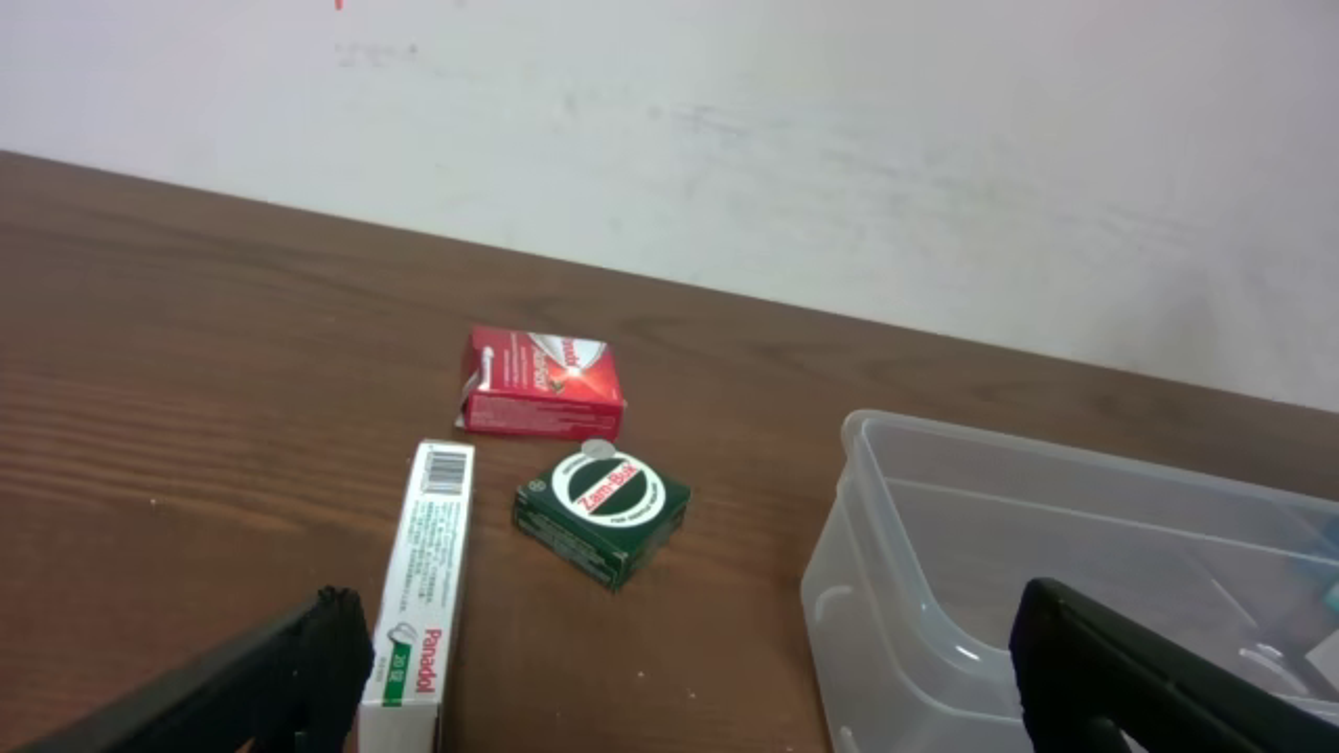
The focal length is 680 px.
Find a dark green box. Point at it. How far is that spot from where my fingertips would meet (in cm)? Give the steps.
Where the fingertips would meet: at (668, 619), depth ≈ 9.5 cm
Dark green box: at (601, 509), depth ≈ 31.9 cm
Ahead = object depth − fingertip depth = 31.9 − 9.5 = 22.4 cm
Right of the fingertips ≈ -3.4 cm
Down from the fingertips ≈ 2.7 cm
Straight-line distance = √(ahead² + right² + down²) = √(22.4² + (-3.4)² + 2.7²) = 22.8 cm
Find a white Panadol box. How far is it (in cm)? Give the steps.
Position in the image: (421, 597)
Opposite edges: (383, 593), (457, 606)
Size in pixels = √((457 − 383)² + (606 − 593)²) = 75 px
True size ≈ 2.5 cm
Distance = focal length × true size / size in pixels = 680 × 2.5 / 75 = 22.7 cm
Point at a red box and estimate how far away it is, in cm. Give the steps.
Position in the image: (540, 379)
Opposite edges: (468, 378), (620, 390)
Size in pixels = √((620 − 468)² + (390 − 378)²) = 152 px
True size ≈ 8.6 cm
Distance = focal length × true size / size in pixels = 680 × 8.6 / 152 = 38.5 cm
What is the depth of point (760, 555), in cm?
35.7
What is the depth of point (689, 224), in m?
0.59
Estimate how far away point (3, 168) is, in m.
0.50
